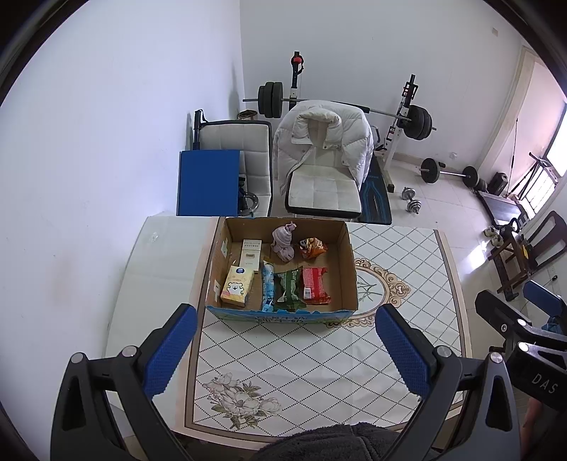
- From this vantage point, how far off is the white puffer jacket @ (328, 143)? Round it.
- 119 centimetres.
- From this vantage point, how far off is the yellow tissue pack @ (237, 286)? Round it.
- 52 centimetres.
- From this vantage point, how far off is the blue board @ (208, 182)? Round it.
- 96 centimetres.
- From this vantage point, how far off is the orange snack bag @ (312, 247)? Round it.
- 60 centimetres.
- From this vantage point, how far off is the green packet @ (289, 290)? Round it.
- 51 centimetres.
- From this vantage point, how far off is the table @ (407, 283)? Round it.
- 58 centimetres.
